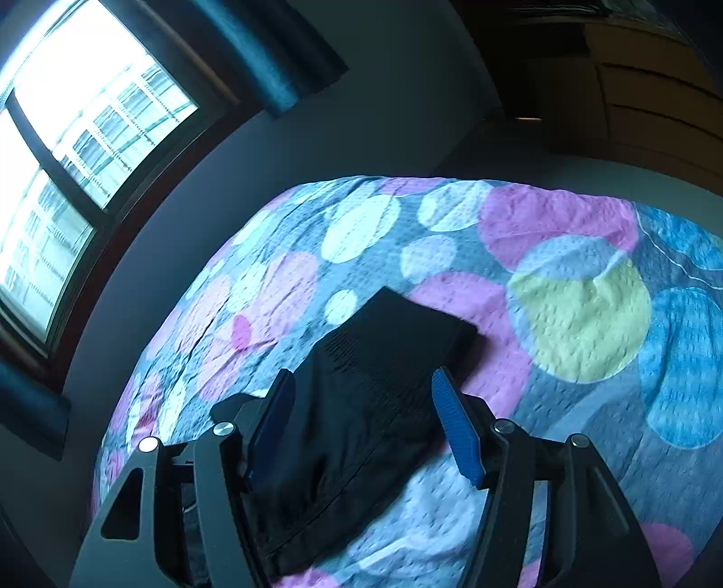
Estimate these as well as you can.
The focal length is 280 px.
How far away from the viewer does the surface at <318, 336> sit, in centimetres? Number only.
24.5

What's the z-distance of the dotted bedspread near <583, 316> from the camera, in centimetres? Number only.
12.4

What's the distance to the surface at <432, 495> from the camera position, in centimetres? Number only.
12.3

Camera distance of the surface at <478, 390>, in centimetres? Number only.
14.2

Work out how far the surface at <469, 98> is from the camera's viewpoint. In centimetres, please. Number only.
108.3

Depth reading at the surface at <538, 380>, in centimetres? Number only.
12.4

